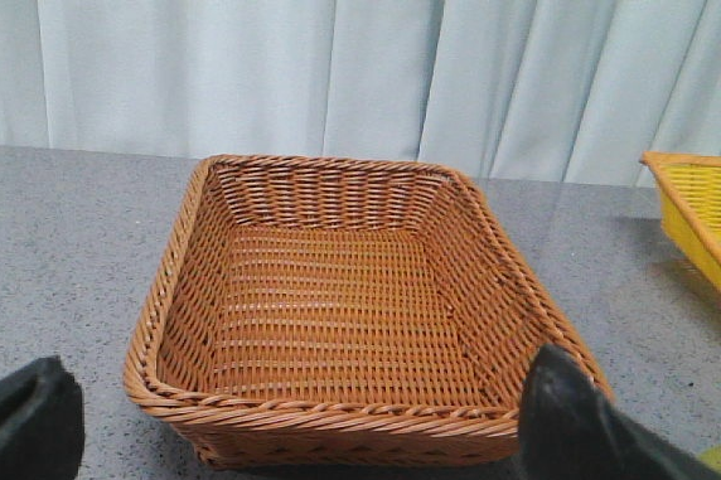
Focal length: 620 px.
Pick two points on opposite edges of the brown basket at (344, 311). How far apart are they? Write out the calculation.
Real span ≈ 24.1 cm
Opposite edges: (143, 311), (560, 311)
Span in the image = 560 − 143 = 417 px
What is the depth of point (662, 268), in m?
0.578
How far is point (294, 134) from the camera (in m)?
0.725
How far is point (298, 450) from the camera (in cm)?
30.8
